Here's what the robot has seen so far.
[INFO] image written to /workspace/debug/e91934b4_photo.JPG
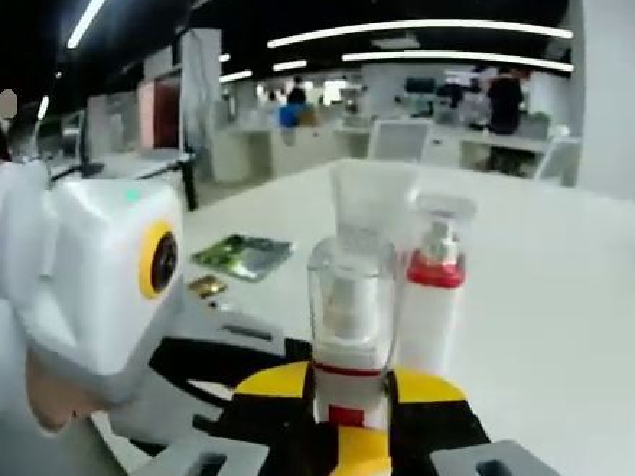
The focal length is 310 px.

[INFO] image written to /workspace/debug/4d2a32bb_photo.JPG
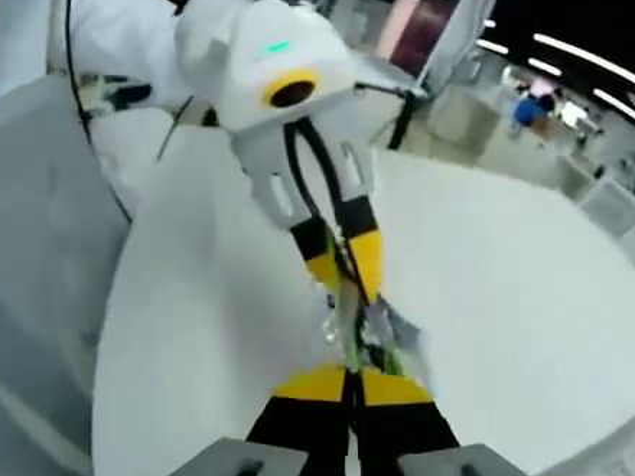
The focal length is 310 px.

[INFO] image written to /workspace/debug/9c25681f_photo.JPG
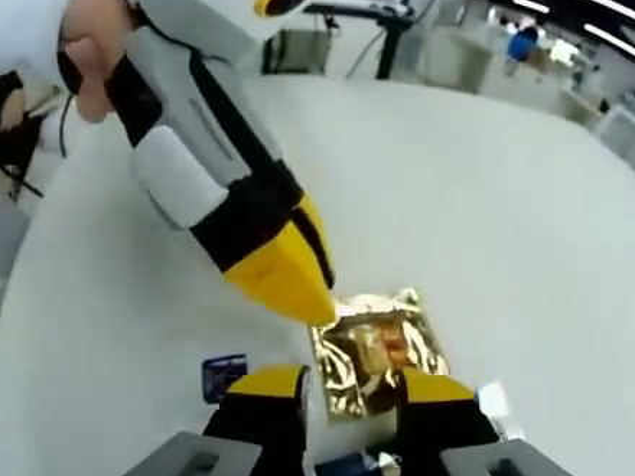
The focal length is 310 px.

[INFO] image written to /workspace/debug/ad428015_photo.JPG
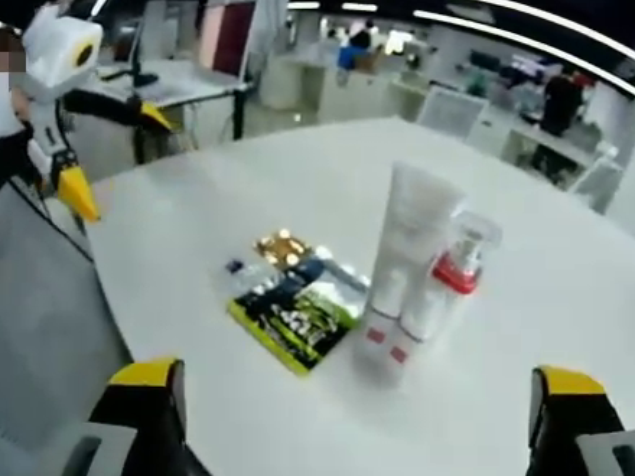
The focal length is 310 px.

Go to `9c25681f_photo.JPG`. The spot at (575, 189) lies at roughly 29.9 cm from the camera.
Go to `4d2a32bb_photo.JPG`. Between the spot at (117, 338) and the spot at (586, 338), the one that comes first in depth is the spot at (117, 338).
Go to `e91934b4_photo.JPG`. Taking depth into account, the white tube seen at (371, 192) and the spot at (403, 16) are 449.7 cm apart.
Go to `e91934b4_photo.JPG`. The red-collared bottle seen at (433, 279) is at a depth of 17.7 cm.
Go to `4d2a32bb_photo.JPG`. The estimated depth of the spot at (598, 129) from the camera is 255.3 cm.
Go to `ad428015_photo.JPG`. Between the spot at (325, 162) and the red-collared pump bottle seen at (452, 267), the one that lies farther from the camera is the spot at (325, 162).
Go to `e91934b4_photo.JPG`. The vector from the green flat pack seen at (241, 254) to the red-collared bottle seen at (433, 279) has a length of 37.7 cm.
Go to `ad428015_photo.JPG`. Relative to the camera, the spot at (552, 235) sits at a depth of 54.8 cm.
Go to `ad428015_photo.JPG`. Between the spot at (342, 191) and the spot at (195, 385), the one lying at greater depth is the spot at (342, 191).
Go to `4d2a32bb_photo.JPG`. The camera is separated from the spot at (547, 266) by 41.0 cm.
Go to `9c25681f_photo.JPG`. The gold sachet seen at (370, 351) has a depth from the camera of 13.8 cm.
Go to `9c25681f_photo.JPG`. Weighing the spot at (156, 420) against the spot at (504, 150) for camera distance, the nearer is the spot at (156, 420).
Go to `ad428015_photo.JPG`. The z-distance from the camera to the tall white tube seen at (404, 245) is 23.7 cm.
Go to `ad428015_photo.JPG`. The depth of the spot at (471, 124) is 177.9 cm.
